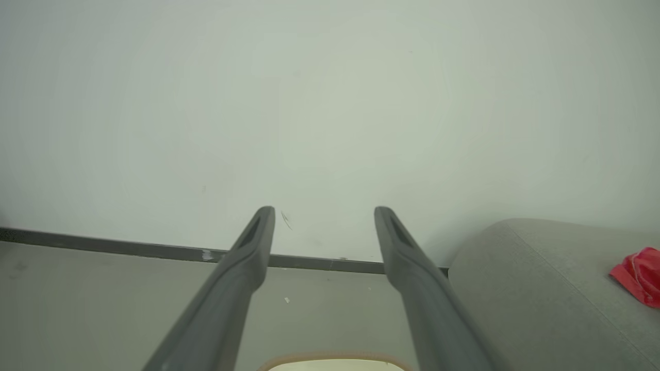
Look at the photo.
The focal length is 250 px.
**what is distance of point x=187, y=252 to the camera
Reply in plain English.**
26.9 inches, roughly.

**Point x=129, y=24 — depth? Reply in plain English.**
Looks like 16.6 inches.

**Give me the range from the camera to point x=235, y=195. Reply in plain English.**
Point x=235, y=195 sits about 24.1 inches away.

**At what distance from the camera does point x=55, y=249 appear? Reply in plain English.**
Close to 24.3 inches.

